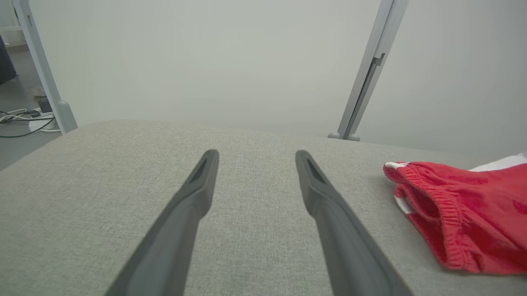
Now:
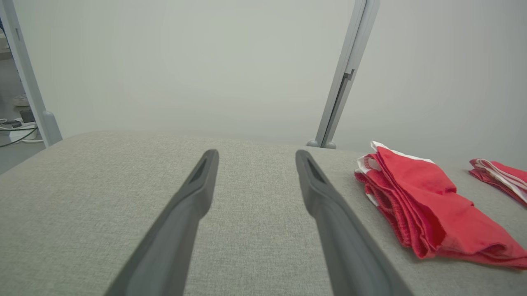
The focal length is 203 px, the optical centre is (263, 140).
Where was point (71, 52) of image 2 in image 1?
[84, 39]
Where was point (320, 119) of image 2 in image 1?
[344, 108]
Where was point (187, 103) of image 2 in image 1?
[201, 91]
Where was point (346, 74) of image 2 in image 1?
[375, 58]
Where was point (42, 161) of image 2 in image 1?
[50, 152]
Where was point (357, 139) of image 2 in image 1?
[384, 131]
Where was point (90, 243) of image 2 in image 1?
[94, 249]
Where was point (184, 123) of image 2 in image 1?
[199, 113]
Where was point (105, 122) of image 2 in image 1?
[119, 111]
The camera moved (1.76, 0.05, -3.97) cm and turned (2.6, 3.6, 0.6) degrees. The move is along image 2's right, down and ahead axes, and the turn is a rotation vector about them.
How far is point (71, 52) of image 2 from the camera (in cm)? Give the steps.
Same point in image 1: (84, 39)
Lens distortion: too large to triangulate
Depth ≈ 60.1 cm
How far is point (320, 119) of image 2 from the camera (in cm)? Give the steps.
Same point in image 1: (344, 108)
Lens distortion: small
With the camera's turn undone = (344, 108) rotated by (-2.6, -3.6, -0.6) degrees = (329, 117)
Shift in x = 329 - 320 = 9 px, too small to triangulate
Depth ≈ 71.7 cm
